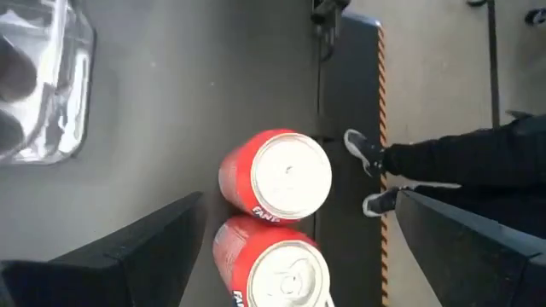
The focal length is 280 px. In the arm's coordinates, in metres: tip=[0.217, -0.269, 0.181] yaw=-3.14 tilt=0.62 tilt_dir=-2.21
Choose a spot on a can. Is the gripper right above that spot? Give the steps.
Can: at (275, 170)
Where the gripper would land: (253, 200)
Error right in the image ≈ 0.013 m
Error up in the image ≈ 0.018 m
Image right, in the arm's axes = (cos(yaw), sin(yaw)) = (cos(-3.14), sin(-3.14)) = (-1.000, -0.002)
Image up, in the arm's axes = (-sin(yaw), cos(yaw)) = (0.002, -1.000)
Move = error right × image right + error up × image up = 0.013 × (-1.000, -0.002) + 0.018 × (0.002, -1.000) = (-0.013, -0.018) m
Target = tip + move = (0.217, -0.269) + (-0.013, -0.018) = (0.204, -0.287) m
Distance to move = √((-0.013)² + (-0.018)²) = 0.022 m
Lined up (within 0.02 m)? 0.022 ≥ 0.02, so no
